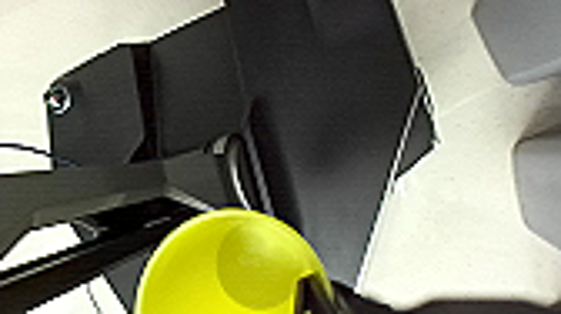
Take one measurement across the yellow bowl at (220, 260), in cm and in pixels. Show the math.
True span ≈ 8.6 cm
Opposite edges: (148, 260), (318, 260)
Apparent span = 318 - 148 = 170 px
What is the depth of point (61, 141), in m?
0.576
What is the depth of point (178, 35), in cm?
56.5
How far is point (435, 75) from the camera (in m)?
0.647
